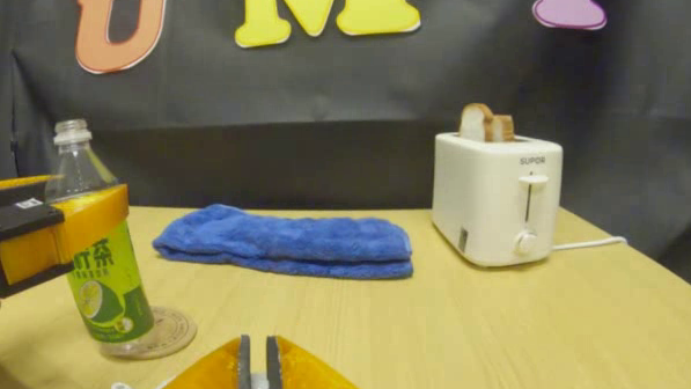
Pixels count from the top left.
[request] Between point (522,59) and the round coaster at (162,334), which is at greater depth?
[reply] Point (522,59).
[request] camera to point (491,78) distance pls
I need it in m.
[reply] 0.606 meters.
[request] How much distance separates the camera from point (315,376), in m?
[reply] 0.114 meters.
[request] Between point (222,119) and point (541,349), what's closest to the camera?
[reply] Point (541,349).
[request] So how far away from us is point (16,2) in this picture, in m?
[reply] 0.698 meters.
